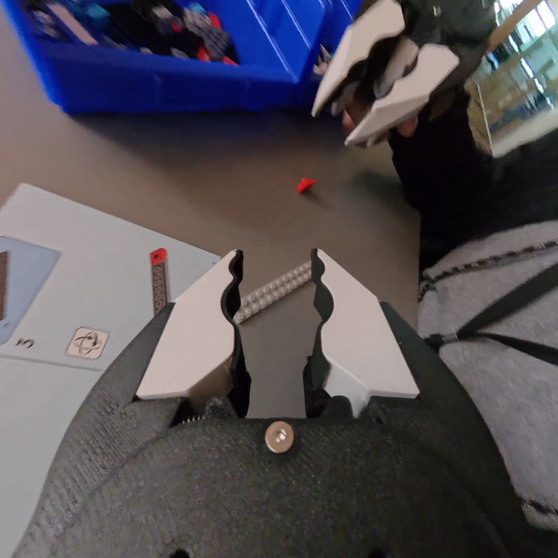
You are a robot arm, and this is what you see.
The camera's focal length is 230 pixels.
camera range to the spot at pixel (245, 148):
10 inches
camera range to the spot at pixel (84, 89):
6 inches
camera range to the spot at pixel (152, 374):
3 inches
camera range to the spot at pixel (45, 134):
6 inches
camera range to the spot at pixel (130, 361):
3 inches
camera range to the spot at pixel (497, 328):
10 inches
